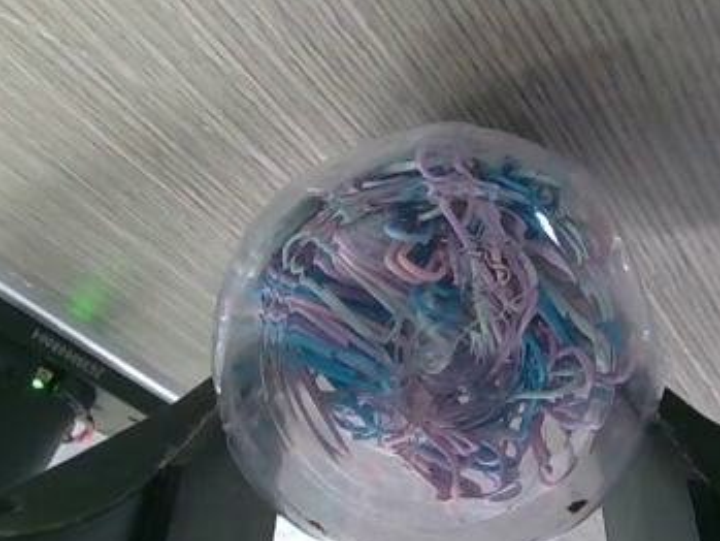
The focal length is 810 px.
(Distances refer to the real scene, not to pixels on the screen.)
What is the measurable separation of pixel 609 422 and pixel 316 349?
0.136 ft

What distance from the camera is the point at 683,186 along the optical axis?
140 mm

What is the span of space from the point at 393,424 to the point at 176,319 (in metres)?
0.187

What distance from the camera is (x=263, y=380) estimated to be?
4.50 inches

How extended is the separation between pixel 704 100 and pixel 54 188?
0.576 feet

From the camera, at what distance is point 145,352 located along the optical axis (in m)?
0.331

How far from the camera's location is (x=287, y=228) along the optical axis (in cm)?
11.3

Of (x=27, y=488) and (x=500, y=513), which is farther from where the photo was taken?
(x=500, y=513)

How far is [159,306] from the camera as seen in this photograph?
282mm

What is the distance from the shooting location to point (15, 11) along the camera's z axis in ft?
0.547

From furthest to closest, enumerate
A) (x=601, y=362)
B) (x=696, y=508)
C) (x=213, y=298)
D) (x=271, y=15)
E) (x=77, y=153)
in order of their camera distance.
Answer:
(x=213, y=298) > (x=77, y=153) > (x=271, y=15) > (x=601, y=362) > (x=696, y=508)

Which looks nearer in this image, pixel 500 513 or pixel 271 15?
pixel 500 513

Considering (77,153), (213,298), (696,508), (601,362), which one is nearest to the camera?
(696,508)

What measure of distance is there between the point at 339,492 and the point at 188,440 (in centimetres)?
2.7

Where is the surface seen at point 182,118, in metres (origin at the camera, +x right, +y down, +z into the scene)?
(-0.037, -0.033, 0.178)

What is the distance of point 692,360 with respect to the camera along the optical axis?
7.55 inches

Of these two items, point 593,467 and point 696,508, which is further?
point 593,467

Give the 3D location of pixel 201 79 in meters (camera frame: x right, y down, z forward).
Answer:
(-0.031, -0.038, 0.164)

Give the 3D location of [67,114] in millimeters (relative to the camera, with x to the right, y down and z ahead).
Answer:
(-67, -36, 193)

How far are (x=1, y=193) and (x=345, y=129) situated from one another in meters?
0.130

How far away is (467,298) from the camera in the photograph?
0.108m

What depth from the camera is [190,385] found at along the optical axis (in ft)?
1.156
